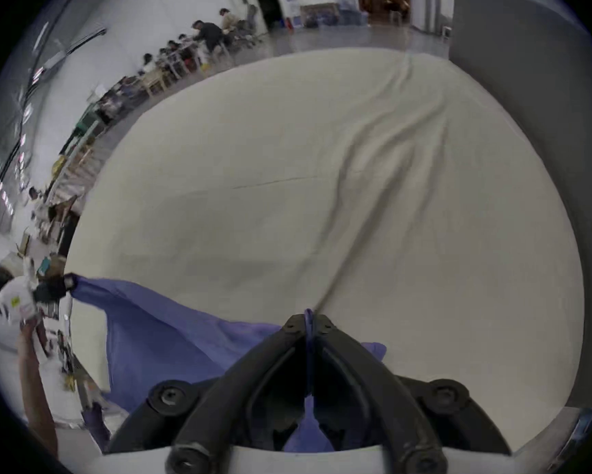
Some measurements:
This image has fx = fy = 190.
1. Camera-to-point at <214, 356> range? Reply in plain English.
It's 22.9 cm away.
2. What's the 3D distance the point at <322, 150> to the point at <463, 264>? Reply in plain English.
They're about 31.9 cm apart.
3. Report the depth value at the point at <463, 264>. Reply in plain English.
Roughly 21.6 cm.
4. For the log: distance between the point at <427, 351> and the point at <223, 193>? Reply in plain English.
Just about 43.5 cm.
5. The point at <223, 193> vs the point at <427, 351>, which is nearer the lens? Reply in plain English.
The point at <427, 351> is nearer.
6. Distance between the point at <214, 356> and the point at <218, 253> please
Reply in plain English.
Looks like 16.6 cm.
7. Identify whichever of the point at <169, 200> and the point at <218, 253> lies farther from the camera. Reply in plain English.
The more distant is the point at <169, 200>.
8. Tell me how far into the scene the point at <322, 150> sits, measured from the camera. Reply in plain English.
I'd say 35.1 cm.
